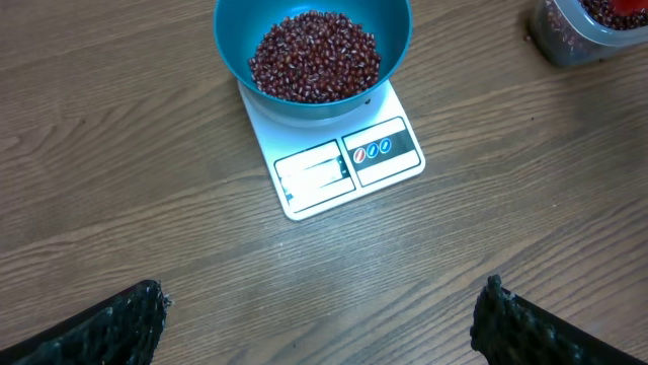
- How far is the blue bowl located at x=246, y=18 displaced vertically from the end effector's aim, in the end effector frame, in inches? No need to be exact. Return JSON. Count up as positive.
- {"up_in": 3}
- 22 inches forward along the gripper axis — would that still leave it short of the white scale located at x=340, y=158? Return JSON.
- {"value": false}
- What forward distance along the gripper's axis separates the fingertips from the blue bowl, in inches? No need to be exact. Return JSON.
- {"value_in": 11}
- Q: lateral offset of the blue bowl from the end effector's fingertips. Give it in inches. No need to be exact. Return JSON. Positive means left.
- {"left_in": 3}
